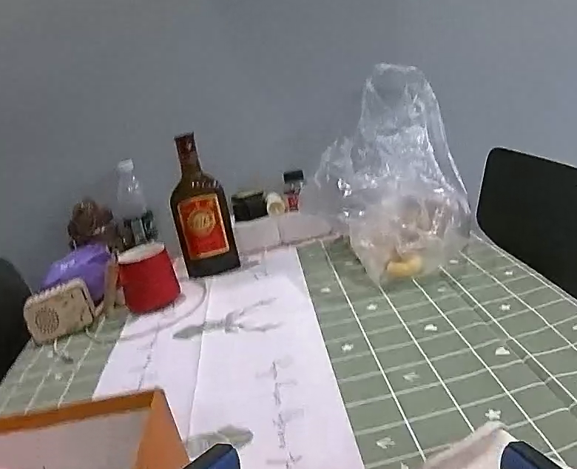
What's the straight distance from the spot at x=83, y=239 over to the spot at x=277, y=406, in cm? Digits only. 65.4
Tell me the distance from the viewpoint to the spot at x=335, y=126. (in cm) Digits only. 111.9
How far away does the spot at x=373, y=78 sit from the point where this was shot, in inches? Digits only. 39.6
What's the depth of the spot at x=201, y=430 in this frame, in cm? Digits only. 51.3
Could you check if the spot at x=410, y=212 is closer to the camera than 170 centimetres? Yes.
